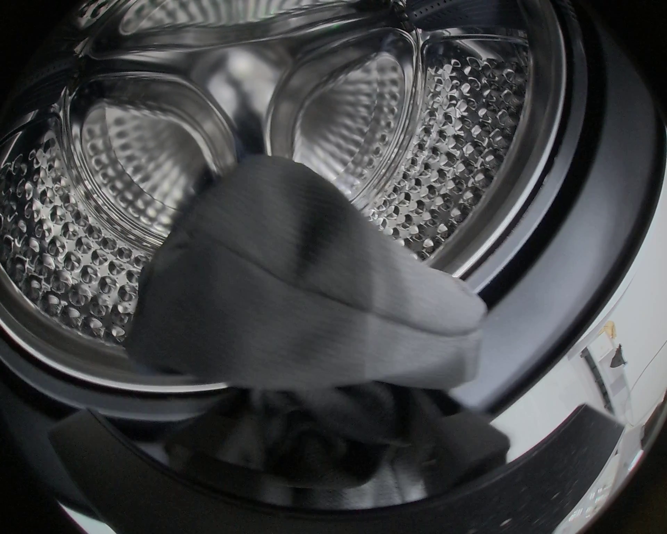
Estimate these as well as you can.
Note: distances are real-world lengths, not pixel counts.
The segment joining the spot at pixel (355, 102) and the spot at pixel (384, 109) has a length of 54 mm.
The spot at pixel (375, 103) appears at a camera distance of 208 mm.
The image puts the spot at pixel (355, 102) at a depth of 196 mm.
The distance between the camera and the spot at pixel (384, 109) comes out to 217 mm.
